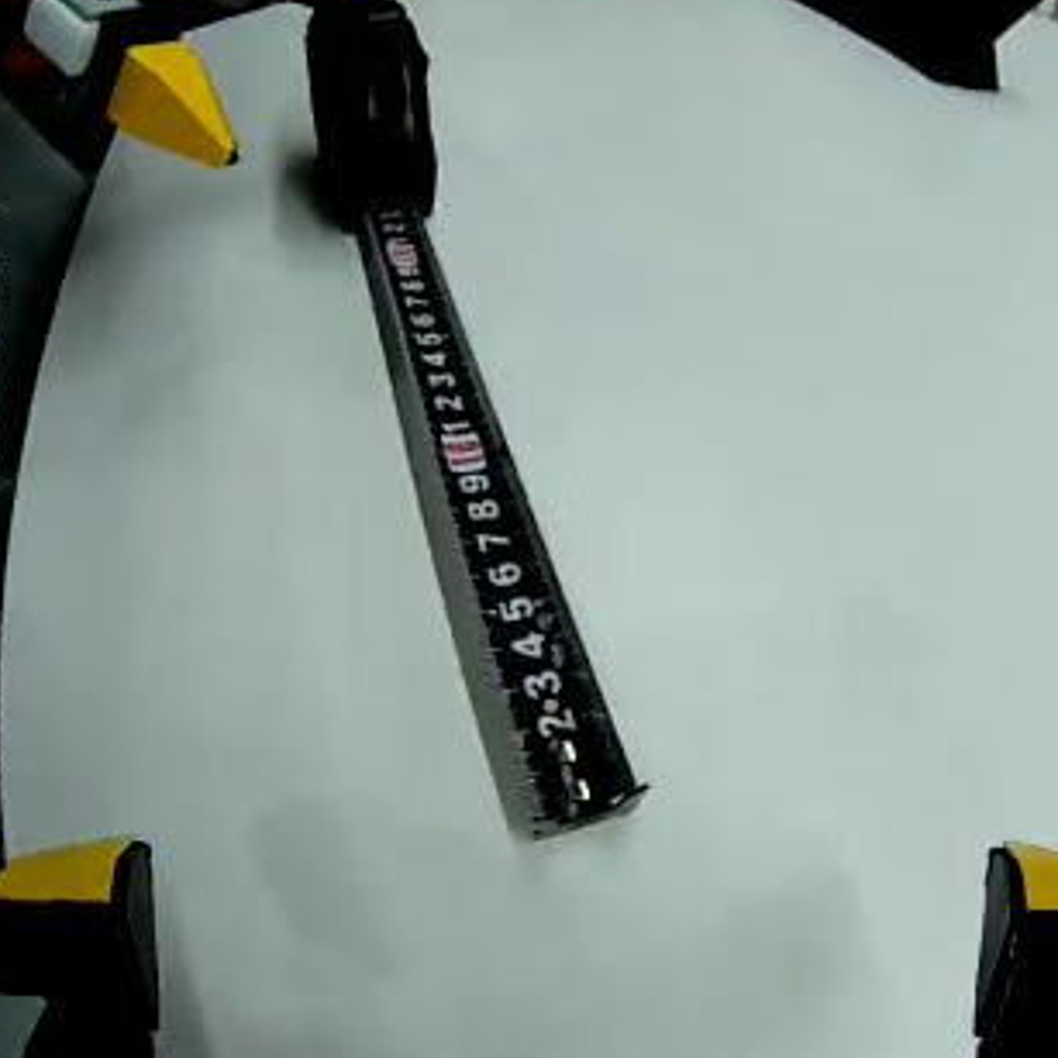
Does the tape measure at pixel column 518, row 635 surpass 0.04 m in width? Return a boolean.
false
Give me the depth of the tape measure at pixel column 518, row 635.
0.165 m
